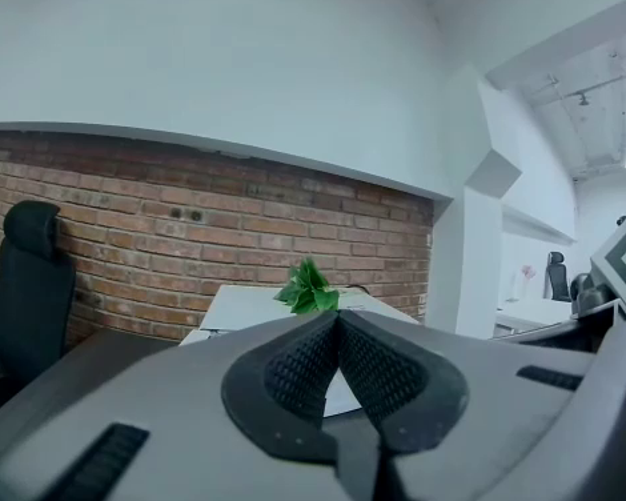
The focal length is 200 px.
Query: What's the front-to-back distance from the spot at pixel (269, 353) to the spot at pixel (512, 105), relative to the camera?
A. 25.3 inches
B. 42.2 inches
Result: B. 42.2 inches
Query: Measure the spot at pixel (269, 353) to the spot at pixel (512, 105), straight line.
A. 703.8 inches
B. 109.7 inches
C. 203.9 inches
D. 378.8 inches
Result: B. 109.7 inches
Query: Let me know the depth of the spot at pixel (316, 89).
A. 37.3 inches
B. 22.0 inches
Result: B. 22.0 inches
